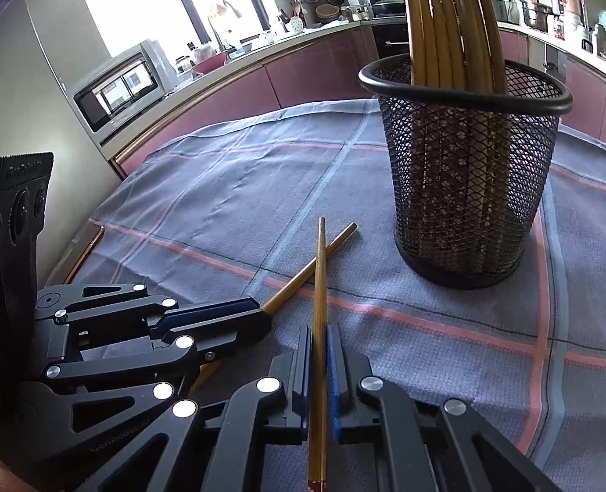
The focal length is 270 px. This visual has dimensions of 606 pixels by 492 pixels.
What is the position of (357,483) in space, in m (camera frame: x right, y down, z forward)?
(0.021, 0.094, 0.074)

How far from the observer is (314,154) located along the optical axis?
24.7 centimetres

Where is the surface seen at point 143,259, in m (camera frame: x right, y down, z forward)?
(-0.155, 0.011, 0.228)

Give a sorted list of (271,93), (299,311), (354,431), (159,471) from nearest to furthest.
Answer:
1. (159,471)
2. (354,431)
3. (299,311)
4. (271,93)

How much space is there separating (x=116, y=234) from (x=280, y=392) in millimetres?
337

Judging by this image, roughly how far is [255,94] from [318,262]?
1.033 m

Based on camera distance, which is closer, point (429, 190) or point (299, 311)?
point (429, 190)

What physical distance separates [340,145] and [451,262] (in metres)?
0.171

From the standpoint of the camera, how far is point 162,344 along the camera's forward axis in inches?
4.11

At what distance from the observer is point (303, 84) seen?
1.205m

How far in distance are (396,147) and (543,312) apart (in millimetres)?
107

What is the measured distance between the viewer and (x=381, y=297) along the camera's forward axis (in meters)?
0.130

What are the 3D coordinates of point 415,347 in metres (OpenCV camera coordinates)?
(0.051, 0.046, 0.108)

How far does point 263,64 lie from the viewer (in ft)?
3.102

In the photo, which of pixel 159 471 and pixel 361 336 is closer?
pixel 159 471

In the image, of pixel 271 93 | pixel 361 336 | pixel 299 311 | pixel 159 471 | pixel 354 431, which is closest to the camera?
pixel 159 471

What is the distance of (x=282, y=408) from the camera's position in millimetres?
70

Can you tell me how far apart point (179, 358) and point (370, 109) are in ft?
0.966

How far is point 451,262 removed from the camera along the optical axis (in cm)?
11.4

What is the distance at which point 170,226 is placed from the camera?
251 millimetres

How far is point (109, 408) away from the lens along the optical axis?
62 mm

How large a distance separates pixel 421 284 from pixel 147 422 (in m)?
0.135

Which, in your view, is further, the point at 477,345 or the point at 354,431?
the point at 477,345
